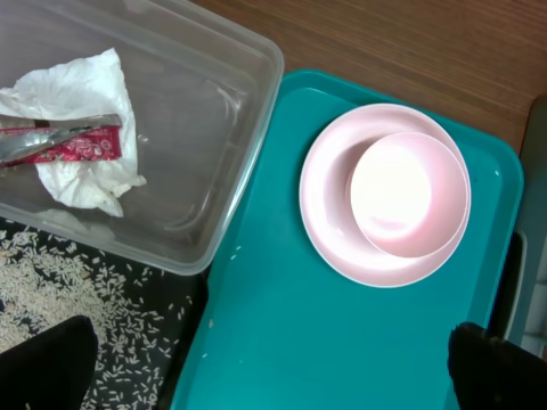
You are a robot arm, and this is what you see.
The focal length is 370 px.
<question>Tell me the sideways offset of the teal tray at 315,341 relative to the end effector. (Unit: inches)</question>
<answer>For the teal tray at 315,341: 1.6 in to the right.</answer>
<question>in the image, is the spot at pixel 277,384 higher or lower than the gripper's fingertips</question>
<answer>The spot at pixel 277,384 is lower in the image.</answer>
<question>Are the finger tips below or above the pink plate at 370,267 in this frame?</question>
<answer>The finger tips appear below the pink plate at 370,267 in the frame.</answer>
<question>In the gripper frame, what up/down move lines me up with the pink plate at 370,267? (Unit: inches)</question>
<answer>In the gripper's frame, the vertical correction needed to align with the pink plate at 370,267 is 6.0 in down.</answer>
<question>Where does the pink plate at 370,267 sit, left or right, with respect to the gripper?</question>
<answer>Right, that's it.</answer>
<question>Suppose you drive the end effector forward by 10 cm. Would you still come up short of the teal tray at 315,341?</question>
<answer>Yes.</answer>
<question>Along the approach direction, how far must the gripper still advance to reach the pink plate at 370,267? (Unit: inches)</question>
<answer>9.6 in from the fingertips.</answer>
